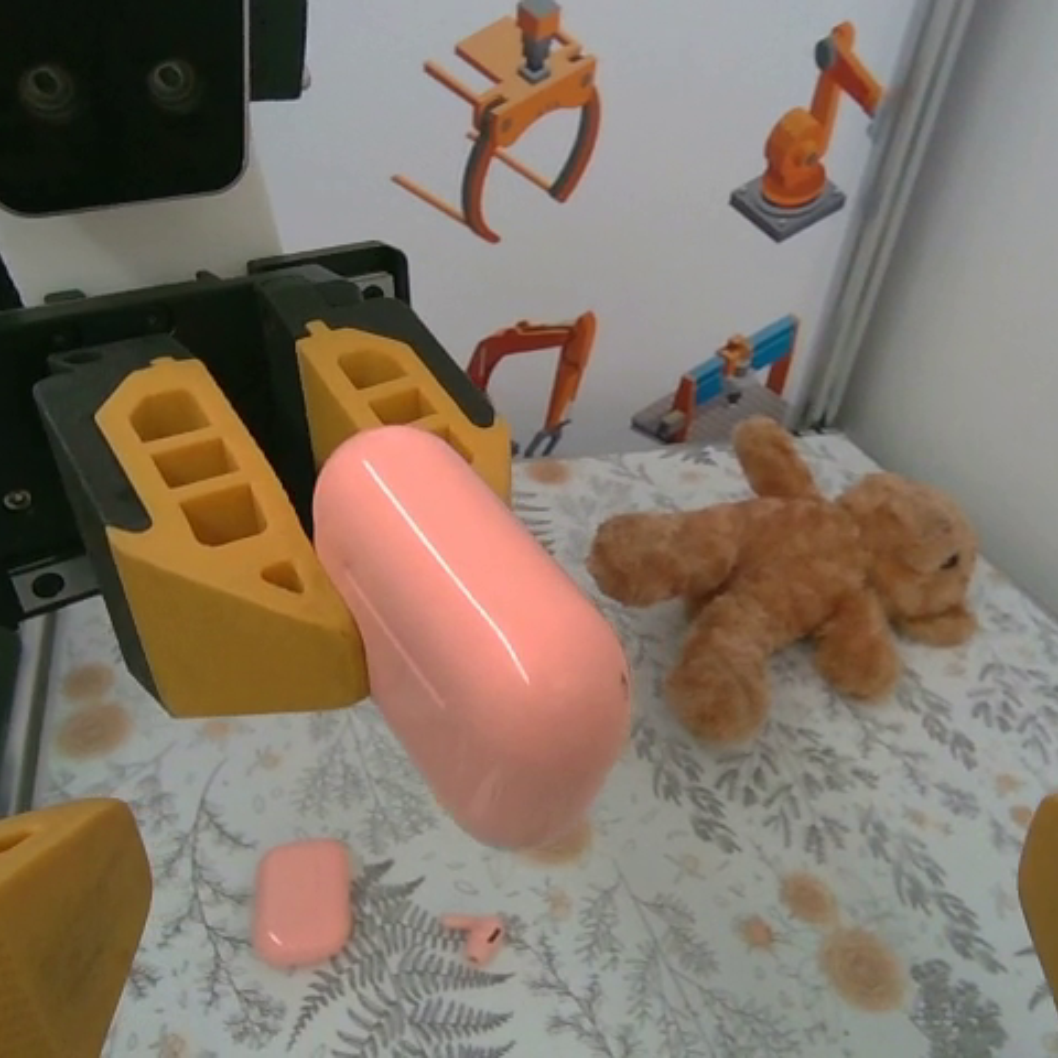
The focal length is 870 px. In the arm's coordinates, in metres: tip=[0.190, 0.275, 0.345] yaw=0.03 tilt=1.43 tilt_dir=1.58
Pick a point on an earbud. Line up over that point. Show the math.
Earbud: at (474, 935)
Spot straight below the gripper: below the image
Offset right in the image ≈ -0.009 m
Offset up in the image ≈ 0.174 m
Image right, in the arm's axes = (cos(yaw), sin(yaw)) = (cos(0.03), sin(0.03)) = (1.000, 0.030)
Image up, in the arm's axes = (-sin(yaw), cos(yaw)) = (-0.030, 1.000)
Move = offset right × image right + offset up × image up = -0.009 × (1.000, 0.030) + 0.174 × (-0.030, 1.000) = (-0.014, 0.174) m
Target = tip + move = (0.190, 0.275) + (-0.014, 0.174) = (0.176, 0.449) m
Length of the move = √((-0.014)² + 0.174²) = 0.175 m
Lined up already (within 0.02 m)? 0.175 ≥ 0.02, so no
